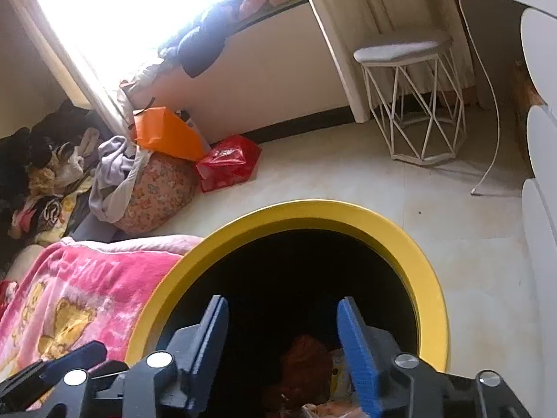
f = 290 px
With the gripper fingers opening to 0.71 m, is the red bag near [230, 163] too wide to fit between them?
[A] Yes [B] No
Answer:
[B] No
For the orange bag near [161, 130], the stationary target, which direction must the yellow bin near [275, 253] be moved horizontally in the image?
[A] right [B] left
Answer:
[B] left
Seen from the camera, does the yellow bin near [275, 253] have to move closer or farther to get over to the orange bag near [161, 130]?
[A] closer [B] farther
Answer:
[B] farther
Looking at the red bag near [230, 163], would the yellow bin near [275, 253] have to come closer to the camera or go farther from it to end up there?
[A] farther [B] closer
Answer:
[A] farther
